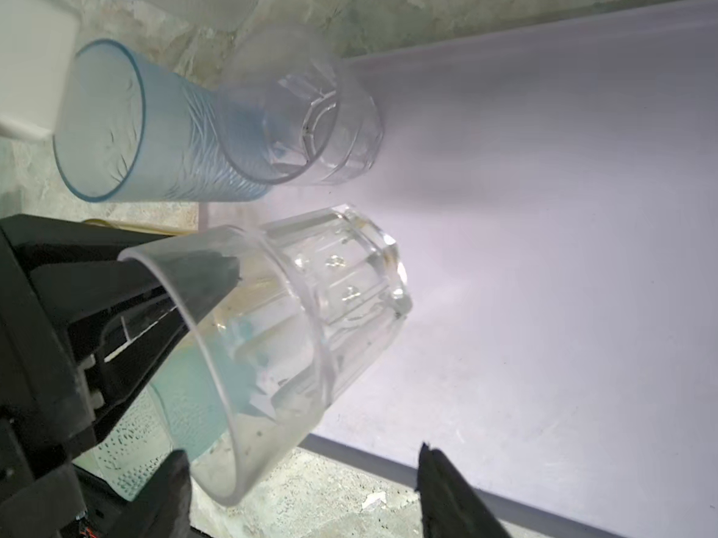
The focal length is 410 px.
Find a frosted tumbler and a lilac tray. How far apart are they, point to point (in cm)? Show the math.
Frosted tumbler: at (153, 142), depth: about 21.1 cm
Lilac tray: at (612, 186), depth: about 22.3 cm
Offset in the image plane: about 24.5 cm
Depth offset = 22.3 - 21.1 = 1.2 cm
Total distance = sqrt(offset in the image plane^2 + depth offset^2) = sqrt(24.5^2 + 1.2^2) = 24.5 cm
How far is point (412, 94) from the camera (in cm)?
27.7
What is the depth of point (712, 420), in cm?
20.4
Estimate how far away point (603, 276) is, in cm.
22.5
